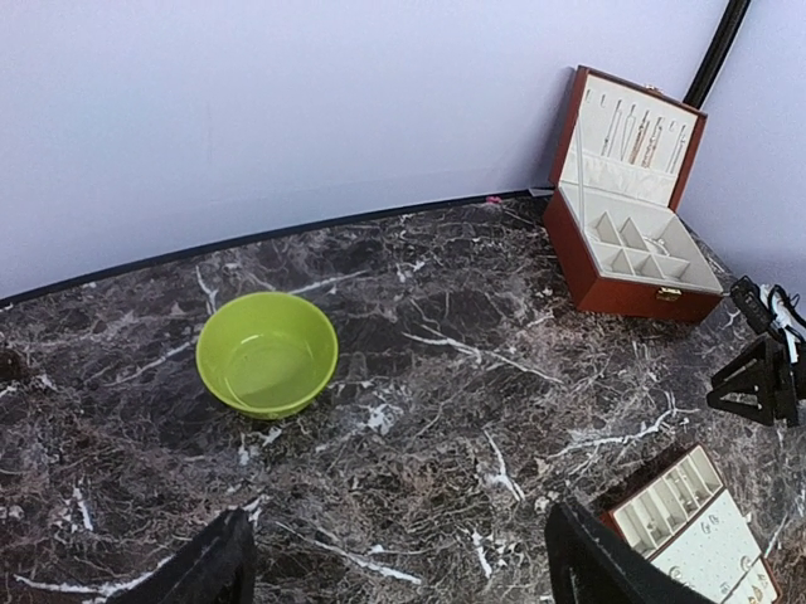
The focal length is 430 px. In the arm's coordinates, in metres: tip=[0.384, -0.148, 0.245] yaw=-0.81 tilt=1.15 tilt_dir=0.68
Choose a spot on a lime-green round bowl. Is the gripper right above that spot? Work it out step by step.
Lime-green round bowl: pixel (267, 351)
Going straight down, the gripper lands at: (346, 591)
Gap right in the image ~ -0.079 m
Gap up in the image ~ 0.194 m
Image right, in the arm's axes = (cos(yaw), sin(yaw)) = (cos(-0.81), sin(-0.81)) = (0.689, -0.724)
Image up, in the arm's axes = (-sin(yaw), cos(yaw)) = (0.724, 0.689)
Move = gap right * image right + gap up * image up = -0.079 * (0.689, -0.724) + 0.194 * (0.724, 0.689) = (0.086, 0.191) m
Target = tip + move = (0.384, -0.148) + (0.086, 0.191) = (0.470, 0.043) m
Length of the move = sqrt(0.086**2 + 0.191**2) = 0.209 m
Lined up (within 0.02 m)? 0.209 >= 0.02, so no
